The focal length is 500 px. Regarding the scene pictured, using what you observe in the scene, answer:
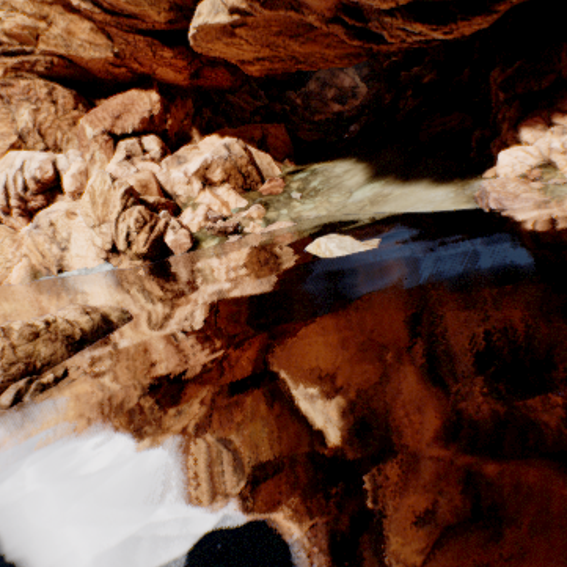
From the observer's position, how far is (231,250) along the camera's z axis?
37452mm

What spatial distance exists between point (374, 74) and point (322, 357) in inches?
2427

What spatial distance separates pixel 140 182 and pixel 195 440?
1397 inches

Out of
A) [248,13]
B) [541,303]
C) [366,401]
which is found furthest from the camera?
[248,13]

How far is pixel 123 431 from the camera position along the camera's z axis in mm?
14843

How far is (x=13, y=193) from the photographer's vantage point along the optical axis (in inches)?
2045

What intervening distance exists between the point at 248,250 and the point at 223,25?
18652 millimetres

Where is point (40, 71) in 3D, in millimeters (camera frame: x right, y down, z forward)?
(-27310, -23751, 51696)

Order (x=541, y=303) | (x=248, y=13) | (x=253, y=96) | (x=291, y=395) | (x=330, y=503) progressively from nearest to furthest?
(x=330, y=503) → (x=291, y=395) → (x=541, y=303) → (x=248, y=13) → (x=253, y=96)

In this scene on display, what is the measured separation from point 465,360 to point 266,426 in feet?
18.6

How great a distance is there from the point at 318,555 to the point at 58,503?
266 inches

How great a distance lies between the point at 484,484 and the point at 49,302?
33521 mm

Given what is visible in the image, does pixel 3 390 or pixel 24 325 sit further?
pixel 24 325

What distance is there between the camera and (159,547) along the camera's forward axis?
10151mm

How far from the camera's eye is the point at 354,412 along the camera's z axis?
13307 millimetres

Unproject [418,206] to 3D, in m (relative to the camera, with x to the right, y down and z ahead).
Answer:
(8.82, -5.28, 34.83)

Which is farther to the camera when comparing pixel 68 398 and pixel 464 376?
pixel 68 398

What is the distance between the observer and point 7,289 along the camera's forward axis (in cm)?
4731

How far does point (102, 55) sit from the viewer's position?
159ft

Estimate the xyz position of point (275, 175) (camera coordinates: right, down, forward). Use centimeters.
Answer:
(-108, -1156, 5267)

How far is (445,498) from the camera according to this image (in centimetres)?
996

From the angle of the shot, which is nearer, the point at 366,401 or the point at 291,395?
the point at 366,401

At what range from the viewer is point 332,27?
114ft
